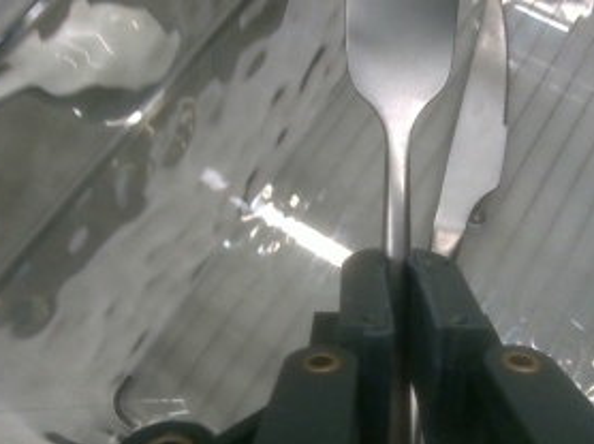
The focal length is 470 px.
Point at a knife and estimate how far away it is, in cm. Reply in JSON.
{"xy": [481, 127], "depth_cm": 18.6}
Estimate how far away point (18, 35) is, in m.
0.111
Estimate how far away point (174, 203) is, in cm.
13.2
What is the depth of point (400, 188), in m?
0.086
